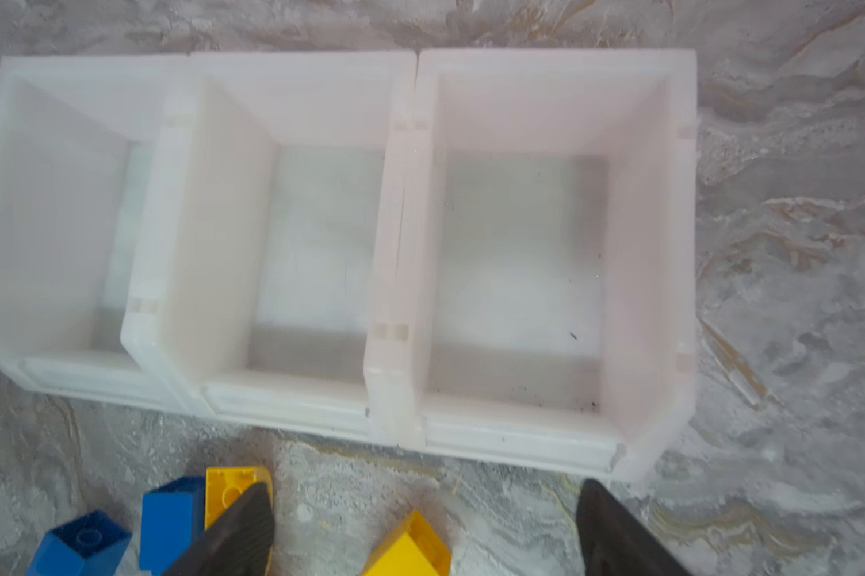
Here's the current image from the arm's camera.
What two moves in the plane normal to the approach direction would put the TCP in line with the yellow brick? Roughly is fine.
left 9 mm, then down 124 mm
Does the ray from the fingers go within 30 mm of the containers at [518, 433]? Answer yes or no.
no
What's the range from the camera to the yellow brick? Roughly is fine.
roughly 198 mm
Question for the scene: gripper goes 30 mm ahead in its facing direction — is the containers still beyond it? Answer yes or no.
yes
